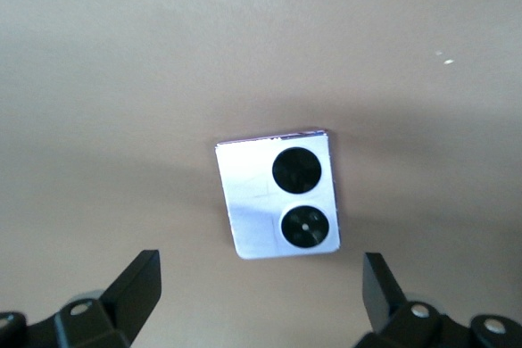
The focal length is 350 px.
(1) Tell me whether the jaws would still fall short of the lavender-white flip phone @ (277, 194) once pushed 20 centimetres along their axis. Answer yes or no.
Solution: no
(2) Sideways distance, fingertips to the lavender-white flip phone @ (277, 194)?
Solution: Roughly 0.5 centimetres to the right for the lavender-white flip phone @ (277, 194).
